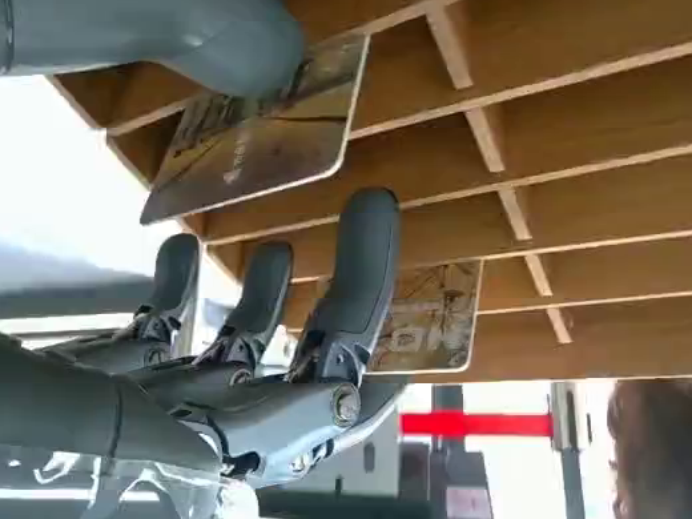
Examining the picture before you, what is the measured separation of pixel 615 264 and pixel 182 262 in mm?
139

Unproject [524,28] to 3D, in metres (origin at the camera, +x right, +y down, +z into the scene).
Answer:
(0.040, -0.052, 0.133)

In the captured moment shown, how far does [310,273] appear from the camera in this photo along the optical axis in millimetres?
200

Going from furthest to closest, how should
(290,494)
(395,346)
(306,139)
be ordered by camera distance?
1. (290,494)
2. (395,346)
3. (306,139)

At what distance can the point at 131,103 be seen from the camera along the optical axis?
16.3 centimetres

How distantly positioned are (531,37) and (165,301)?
0.438 feet

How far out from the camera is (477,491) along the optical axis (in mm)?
1019

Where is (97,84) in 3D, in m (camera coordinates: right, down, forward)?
(-0.073, -0.052, 0.164)

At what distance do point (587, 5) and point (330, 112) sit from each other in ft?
0.20

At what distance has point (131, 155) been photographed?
0.17 m

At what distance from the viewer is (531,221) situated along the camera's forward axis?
169 mm

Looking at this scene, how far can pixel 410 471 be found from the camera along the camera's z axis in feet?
3.39

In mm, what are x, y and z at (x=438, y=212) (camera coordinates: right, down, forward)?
(29, -15, 185)

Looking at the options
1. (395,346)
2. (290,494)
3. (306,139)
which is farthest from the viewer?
(290,494)

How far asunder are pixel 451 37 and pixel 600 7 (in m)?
0.03

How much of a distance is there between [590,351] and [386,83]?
117 millimetres

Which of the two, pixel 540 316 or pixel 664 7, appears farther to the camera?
pixel 540 316

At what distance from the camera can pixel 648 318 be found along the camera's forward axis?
196 mm

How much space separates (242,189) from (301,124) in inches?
0.74

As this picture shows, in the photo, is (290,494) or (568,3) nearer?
(568,3)

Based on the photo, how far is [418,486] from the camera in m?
0.99

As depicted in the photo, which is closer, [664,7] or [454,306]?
[664,7]

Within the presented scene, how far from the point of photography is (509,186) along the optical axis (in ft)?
0.51
